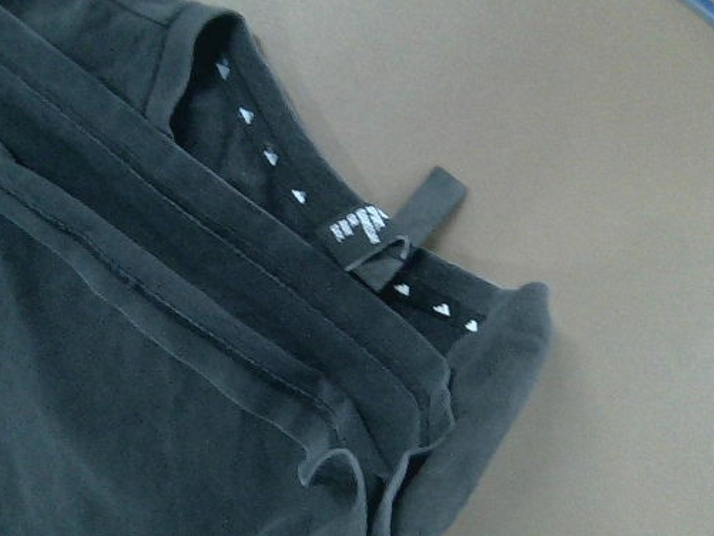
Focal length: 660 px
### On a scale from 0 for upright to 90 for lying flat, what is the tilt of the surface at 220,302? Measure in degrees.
81°

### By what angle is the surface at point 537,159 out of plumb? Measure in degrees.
90°

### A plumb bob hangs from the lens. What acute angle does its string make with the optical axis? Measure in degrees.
7°

